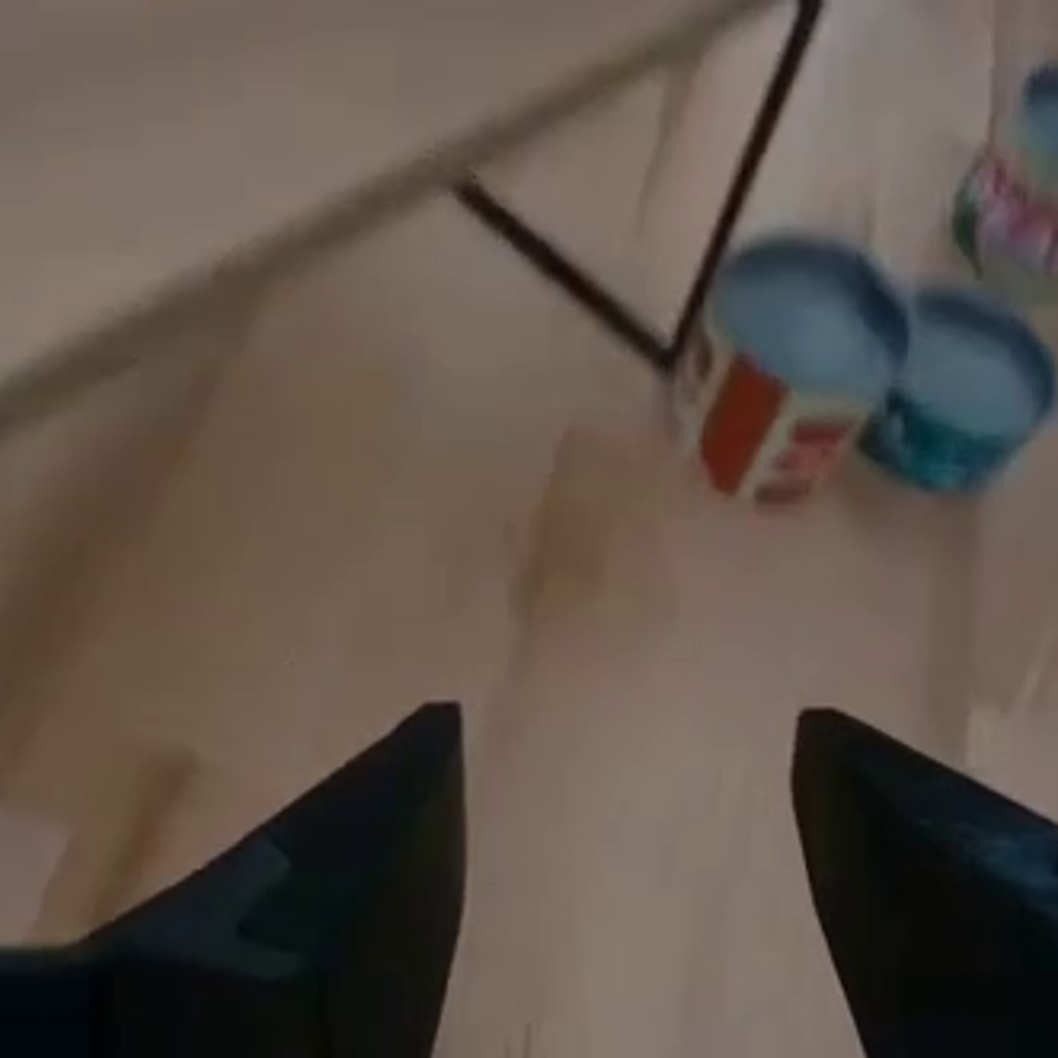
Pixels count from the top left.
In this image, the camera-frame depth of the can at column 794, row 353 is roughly 11.9 inches.
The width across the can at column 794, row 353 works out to 2.3 inches.
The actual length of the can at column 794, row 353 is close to 3.3 inches.
